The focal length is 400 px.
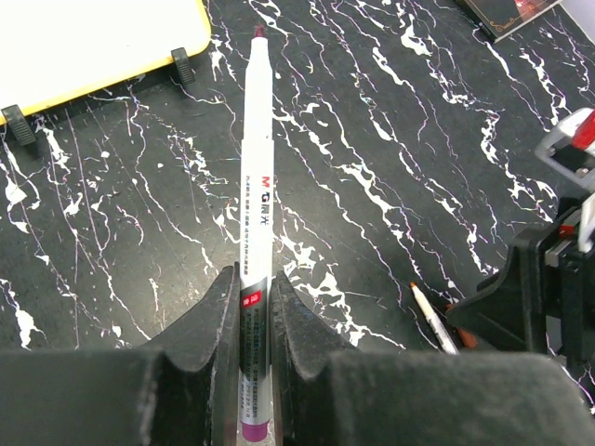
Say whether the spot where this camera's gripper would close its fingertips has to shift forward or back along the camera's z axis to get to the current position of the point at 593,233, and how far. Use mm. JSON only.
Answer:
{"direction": "forward", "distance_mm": 101}

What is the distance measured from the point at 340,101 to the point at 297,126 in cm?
5.8

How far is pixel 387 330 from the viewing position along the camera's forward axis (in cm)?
36.5

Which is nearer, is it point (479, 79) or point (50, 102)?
point (50, 102)

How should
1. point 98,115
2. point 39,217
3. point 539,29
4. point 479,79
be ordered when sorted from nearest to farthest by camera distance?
point 39,217 → point 98,115 → point 479,79 → point 539,29

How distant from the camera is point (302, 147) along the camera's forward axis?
0.396m

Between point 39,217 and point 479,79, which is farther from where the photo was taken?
point 479,79

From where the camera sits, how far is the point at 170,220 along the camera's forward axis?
0.341 m

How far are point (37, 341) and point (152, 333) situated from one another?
8.5 centimetres

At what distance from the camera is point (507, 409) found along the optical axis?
3.2cm

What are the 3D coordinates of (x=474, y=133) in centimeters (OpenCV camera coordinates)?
(19.2, -9.8, 45.6)

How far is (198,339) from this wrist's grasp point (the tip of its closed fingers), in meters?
0.070

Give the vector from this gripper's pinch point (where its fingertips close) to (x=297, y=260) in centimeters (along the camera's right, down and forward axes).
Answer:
(1.5, 1.4, 21.3)

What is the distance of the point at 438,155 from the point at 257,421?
377mm

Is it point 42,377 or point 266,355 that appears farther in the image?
point 266,355

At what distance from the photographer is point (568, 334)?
26.1cm

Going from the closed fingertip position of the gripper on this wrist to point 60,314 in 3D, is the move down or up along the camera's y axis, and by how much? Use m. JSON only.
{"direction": "down", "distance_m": 0.052}

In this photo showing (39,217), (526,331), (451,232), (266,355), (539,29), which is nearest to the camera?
(266,355)

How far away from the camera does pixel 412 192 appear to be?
0.413m

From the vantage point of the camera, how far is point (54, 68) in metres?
0.309

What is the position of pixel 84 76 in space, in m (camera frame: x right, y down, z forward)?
(-0.179, -0.123, 0.321)

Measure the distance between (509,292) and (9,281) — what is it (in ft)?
1.204

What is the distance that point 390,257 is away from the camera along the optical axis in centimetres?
38.7

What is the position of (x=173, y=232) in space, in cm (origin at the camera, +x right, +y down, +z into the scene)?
(-10.7, 0.8, 33.8)

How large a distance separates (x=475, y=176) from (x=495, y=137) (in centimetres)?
6.0

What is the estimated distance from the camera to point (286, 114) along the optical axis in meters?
0.402

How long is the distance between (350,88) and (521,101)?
0.210m
